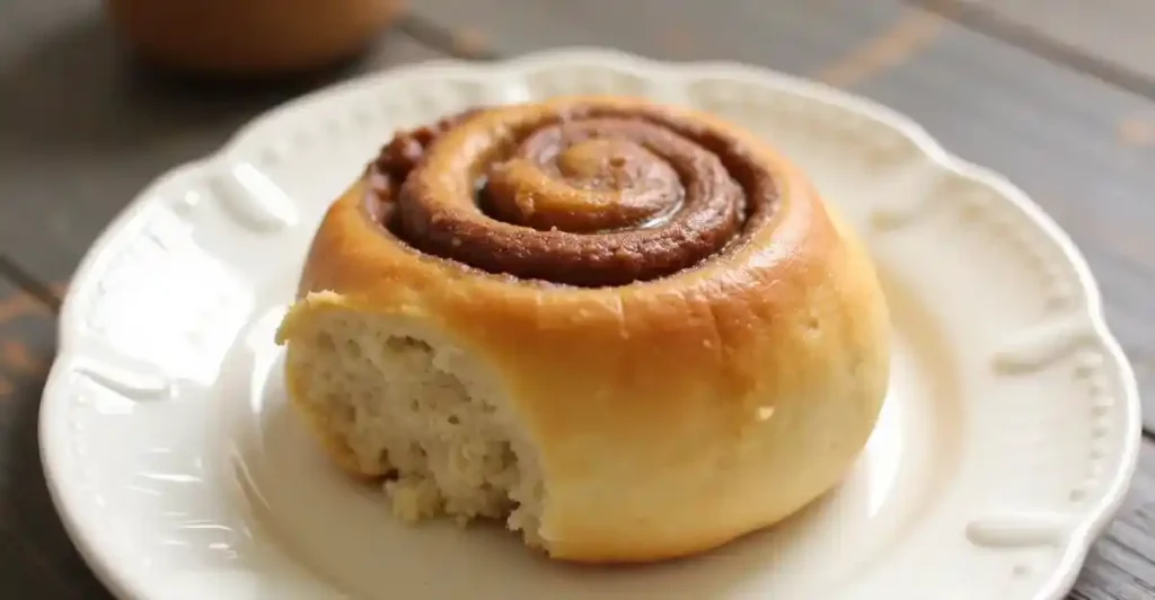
range to the cinnamon roll at column 591, row 328 (cm) ... 30
the cinnamon roll at column 591, row 328 physical width (cm) ... 10
